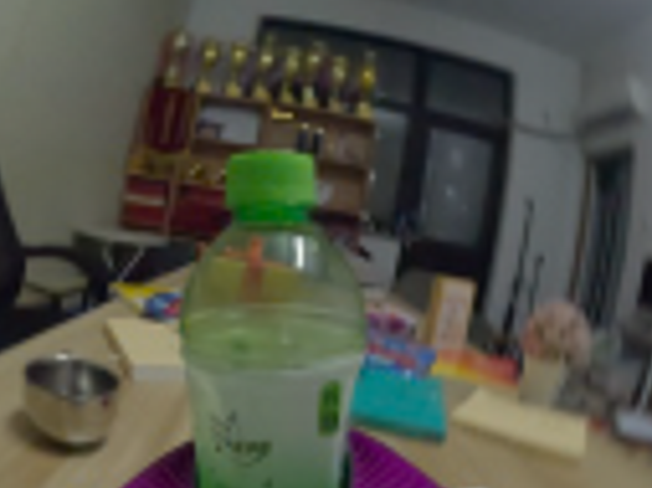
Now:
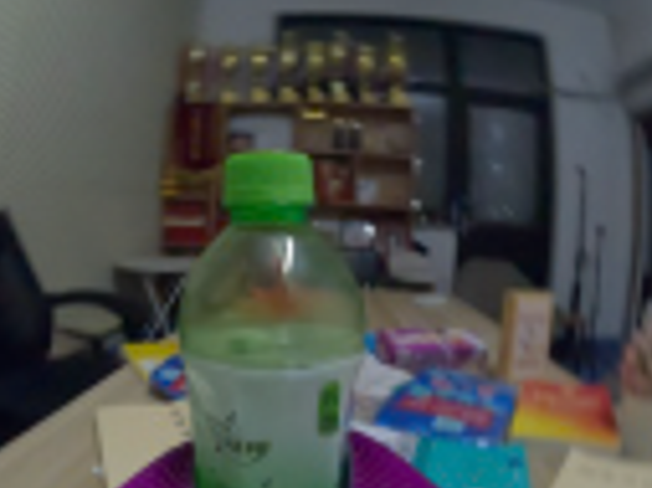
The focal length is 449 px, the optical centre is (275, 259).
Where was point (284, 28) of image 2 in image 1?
[266, 30]
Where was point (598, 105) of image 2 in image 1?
[555, 144]
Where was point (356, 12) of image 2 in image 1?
[338, 25]
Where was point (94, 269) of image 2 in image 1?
[61, 231]
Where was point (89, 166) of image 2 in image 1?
[68, 134]
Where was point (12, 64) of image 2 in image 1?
[18, 26]
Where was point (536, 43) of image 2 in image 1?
[505, 78]
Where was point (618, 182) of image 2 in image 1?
[564, 217]
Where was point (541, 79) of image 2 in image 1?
[504, 112]
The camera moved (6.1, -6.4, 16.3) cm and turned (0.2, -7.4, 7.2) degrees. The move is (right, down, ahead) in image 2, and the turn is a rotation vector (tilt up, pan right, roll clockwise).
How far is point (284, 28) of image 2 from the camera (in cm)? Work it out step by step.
Same point in image 1: (266, 30)
Lens distortion: too large to triangulate
Depth by eye ≈ 334.5 cm
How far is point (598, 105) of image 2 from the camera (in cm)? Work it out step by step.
Same point in image 1: (555, 144)
Lens distortion: too large to triangulate
Depth by eye ≈ 292.5 cm
